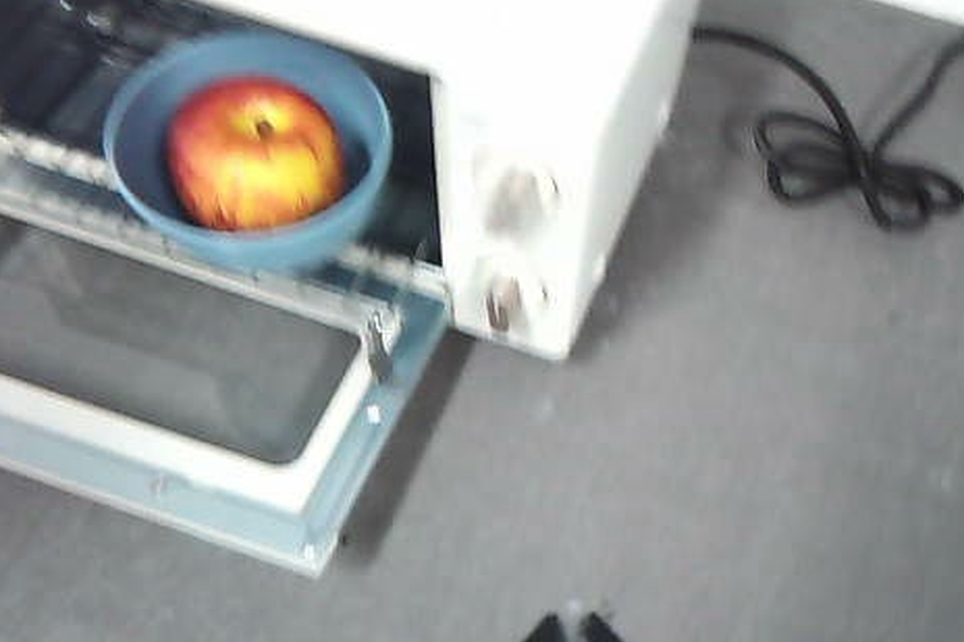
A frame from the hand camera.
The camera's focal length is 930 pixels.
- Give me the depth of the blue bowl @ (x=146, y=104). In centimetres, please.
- I'd say 38.9 centimetres.
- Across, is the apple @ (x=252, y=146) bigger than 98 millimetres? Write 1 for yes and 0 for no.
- 0
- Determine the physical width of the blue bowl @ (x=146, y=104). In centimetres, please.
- 11.2 centimetres or so.
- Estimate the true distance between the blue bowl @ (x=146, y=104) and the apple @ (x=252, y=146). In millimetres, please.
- I'd say 46 millimetres.
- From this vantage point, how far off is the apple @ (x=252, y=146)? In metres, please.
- It's roughly 0.391 metres from the lens.
